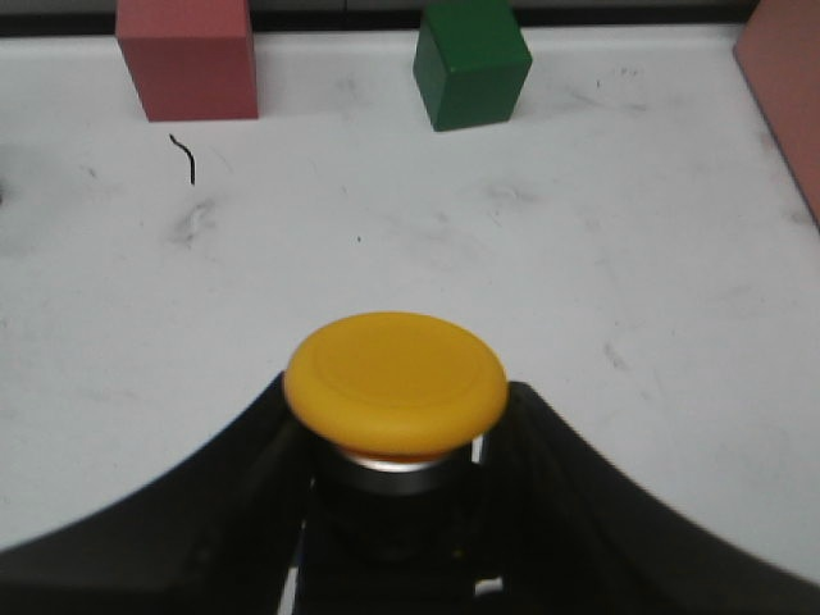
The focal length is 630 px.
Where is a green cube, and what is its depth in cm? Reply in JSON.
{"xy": [474, 60], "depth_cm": 33.5}
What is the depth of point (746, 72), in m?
0.419
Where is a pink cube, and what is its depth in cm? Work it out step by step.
Pixel: (186, 48)
Opposite edges: (126, 60), (254, 60)
Span in the image = 254 - 126 = 128 px
Actual span ≈ 6.0 cm
Distance = focal length · actual span / span in the image = 630 · 6.0 / 128 = 29.5 cm
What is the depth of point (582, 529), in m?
0.075
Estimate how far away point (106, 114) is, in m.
0.350
